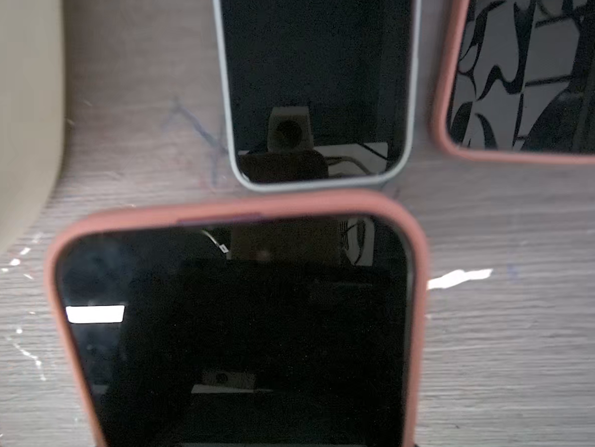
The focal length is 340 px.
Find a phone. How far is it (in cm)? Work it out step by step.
Position in the image: (316, 25)
Opposite edges: (221, 76), (416, 76)
Apparent size = 416 − 221 = 195 px
True size ≈ 7.2 cm
Distance from the camera = focal length × true size ÷ apparent size = 340 × 7.2 ÷ 195 = 12.6 cm
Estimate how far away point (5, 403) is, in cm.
20.3
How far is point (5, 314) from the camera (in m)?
0.182
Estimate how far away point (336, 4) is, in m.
0.118
